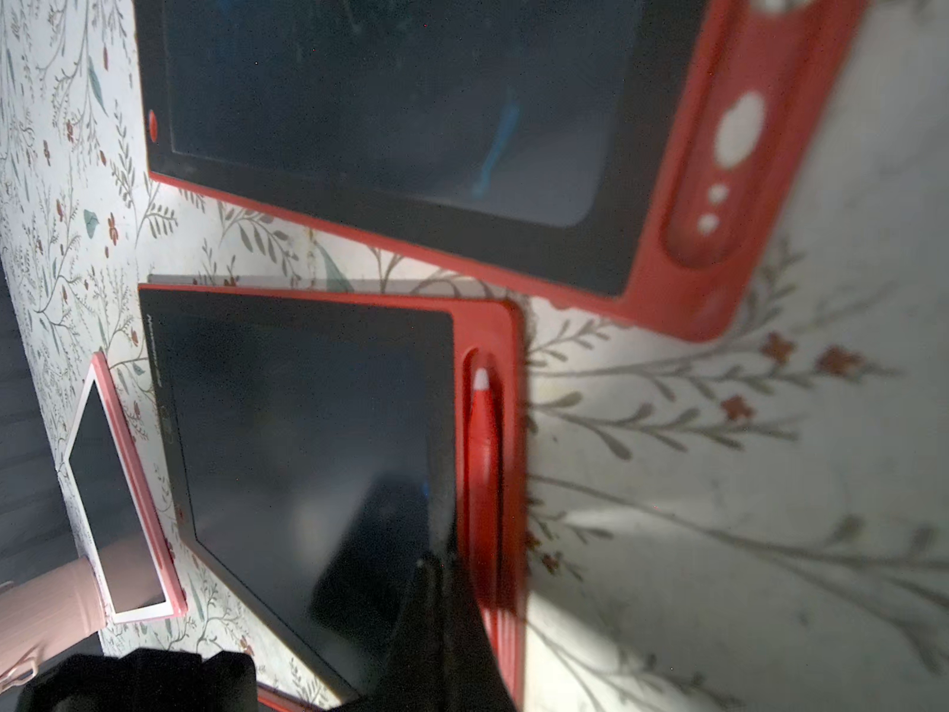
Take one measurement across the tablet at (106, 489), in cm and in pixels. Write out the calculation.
Physical size ≈ 18.8 cm
Opposite edges: (78, 402), (149, 618)
Size in the image = √((149 − 78)² + (618 − 402)²) = 227 px
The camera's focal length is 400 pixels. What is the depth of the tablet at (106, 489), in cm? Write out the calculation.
Distance = focal length × physical size / size in the image = 400 × 18.8 / 227 = 33.1 cm
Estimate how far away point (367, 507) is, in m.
0.120
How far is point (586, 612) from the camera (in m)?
0.084
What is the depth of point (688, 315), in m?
0.060
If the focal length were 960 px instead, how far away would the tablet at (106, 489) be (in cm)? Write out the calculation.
Distance = focal length × physical size / size in the image = 960 × 18.8 / 227 = 79.5 cm
